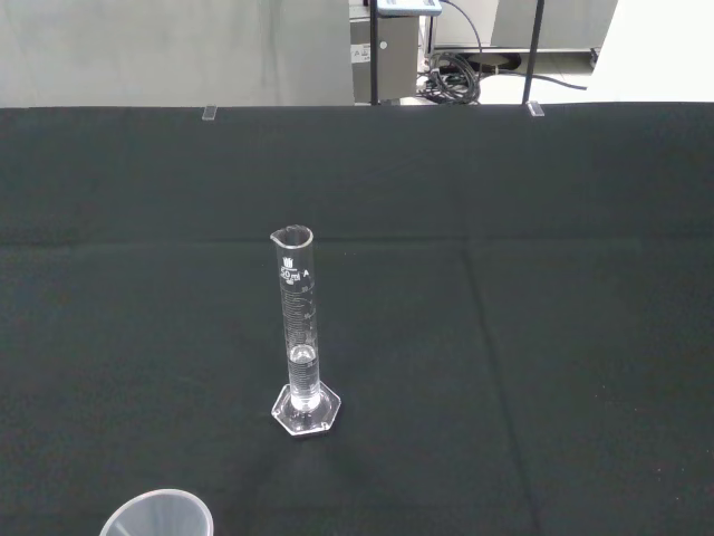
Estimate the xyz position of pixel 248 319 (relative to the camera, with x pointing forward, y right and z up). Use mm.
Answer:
(700, -115, -52)

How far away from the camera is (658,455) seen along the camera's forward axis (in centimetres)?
58.4

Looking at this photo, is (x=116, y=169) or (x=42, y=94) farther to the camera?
(x=42, y=94)

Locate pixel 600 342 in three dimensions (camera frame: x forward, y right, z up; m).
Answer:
(0.683, 0.240, -0.073)

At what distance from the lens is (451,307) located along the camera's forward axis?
718 millimetres

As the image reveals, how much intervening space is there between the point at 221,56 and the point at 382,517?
5.397 ft

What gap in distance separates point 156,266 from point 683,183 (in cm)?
67.5

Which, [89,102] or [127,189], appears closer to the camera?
[127,189]

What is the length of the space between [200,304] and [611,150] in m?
0.613

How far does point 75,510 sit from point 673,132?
2.996ft

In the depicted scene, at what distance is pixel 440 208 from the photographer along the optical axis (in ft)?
2.809

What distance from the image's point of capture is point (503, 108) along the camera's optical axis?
105.7 centimetres

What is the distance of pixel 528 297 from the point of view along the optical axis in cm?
73.2

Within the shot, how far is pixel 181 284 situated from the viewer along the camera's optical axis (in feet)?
2.433

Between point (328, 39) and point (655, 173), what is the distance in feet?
4.049

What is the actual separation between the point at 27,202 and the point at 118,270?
7.61 inches

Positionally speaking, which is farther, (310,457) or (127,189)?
(127,189)

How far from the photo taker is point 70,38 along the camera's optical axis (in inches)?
72.65

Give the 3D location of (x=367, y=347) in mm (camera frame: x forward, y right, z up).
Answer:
(672, 7, -78)

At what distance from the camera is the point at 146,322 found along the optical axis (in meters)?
0.697

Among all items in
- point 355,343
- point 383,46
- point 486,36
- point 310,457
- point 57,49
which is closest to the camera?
point 310,457

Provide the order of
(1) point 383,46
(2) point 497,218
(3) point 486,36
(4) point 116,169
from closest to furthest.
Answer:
(2) point 497,218 < (4) point 116,169 < (1) point 383,46 < (3) point 486,36

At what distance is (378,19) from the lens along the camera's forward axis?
200.9cm
